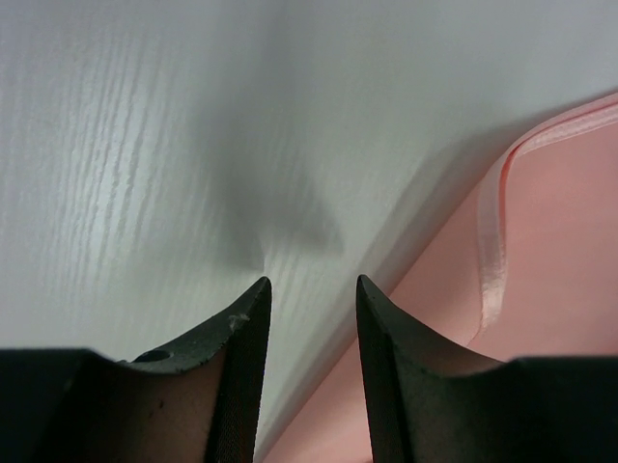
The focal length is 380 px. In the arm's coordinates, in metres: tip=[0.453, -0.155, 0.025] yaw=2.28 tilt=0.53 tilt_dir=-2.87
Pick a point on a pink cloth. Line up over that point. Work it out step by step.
Pink cloth: at (516, 279)
Where the gripper would land: (303, 265)
Gap right in the image ≈ 0.112 m
Gap up in the image ≈ -0.022 m
Image right, in the arm's axes = (cos(yaw), sin(yaw)) = (cos(2.28), sin(2.28)) = (-0.651, 0.759)
Image up, in the arm's axes = (-sin(yaw), cos(yaw)) = (-0.759, -0.651)
Move = gap right × image right + gap up × image up = 0.112 × (-0.651, 0.759) + (-0.022) × (-0.759, -0.651) = (-0.056, 0.099) m
New position = tip + move = (0.453, -0.155) + (-0.056, 0.099) = (0.397, -0.056) m
Distance to move = √((-0.056)² + 0.099²) = 0.114 m
Already lined up (within 0.02 m)? 0.114 ≥ 0.02, so no
